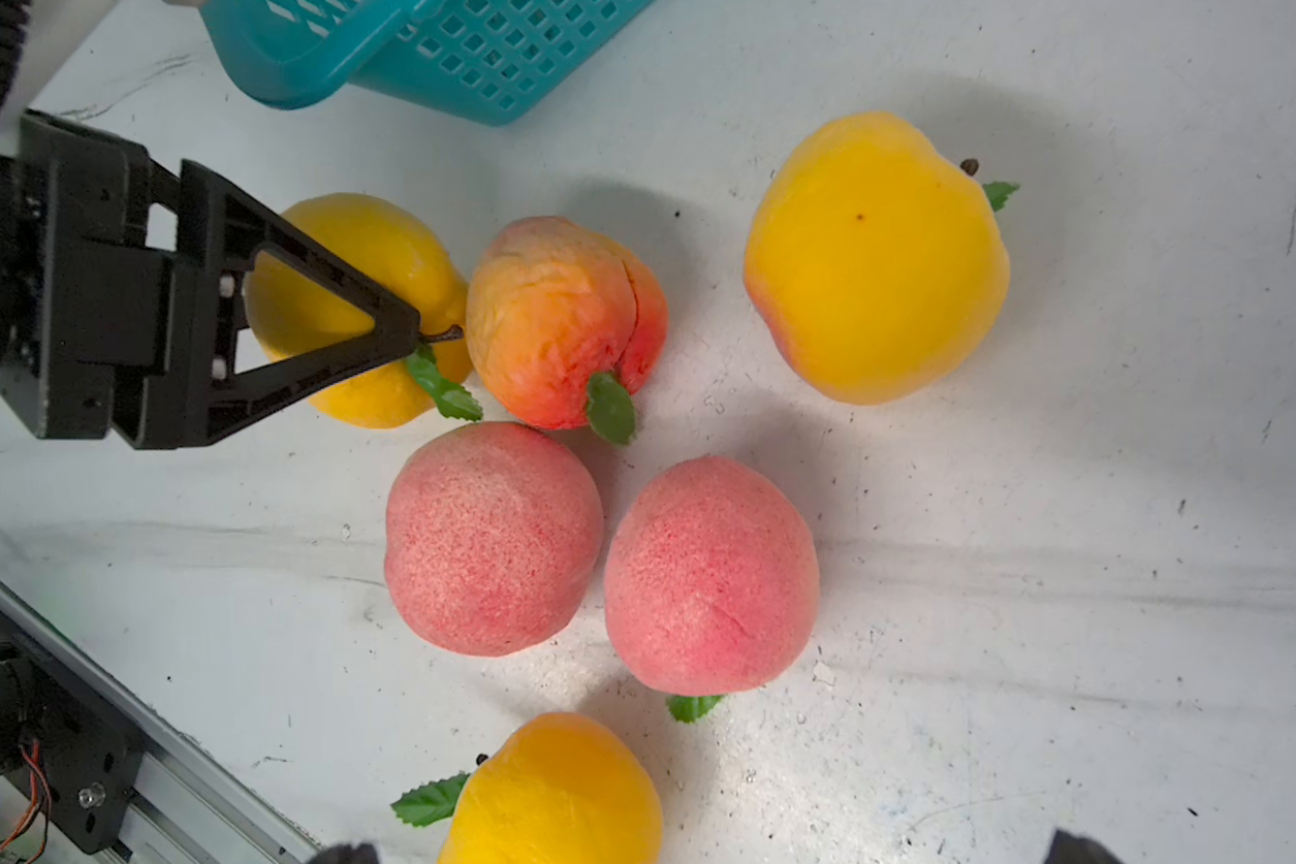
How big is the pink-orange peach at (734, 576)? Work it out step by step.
Real span ≈ 6.6 cm
Edge pixels: (605, 576), (818, 576)
Span in the image = 818 - 605 = 213 px
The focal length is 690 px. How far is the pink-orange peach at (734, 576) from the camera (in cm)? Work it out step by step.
Distance from the camera = focal length × real span / span in the image = 690 × 6.6 / 213 = 21.4 cm
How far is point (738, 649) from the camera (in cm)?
20.3
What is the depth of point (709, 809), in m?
0.270
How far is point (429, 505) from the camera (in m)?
0.227
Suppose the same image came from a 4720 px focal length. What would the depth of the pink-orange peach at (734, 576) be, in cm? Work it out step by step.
Distance from the camera = focal length × real span / span in the image = 4720 × 6.6 / 213 = 146.3 cm
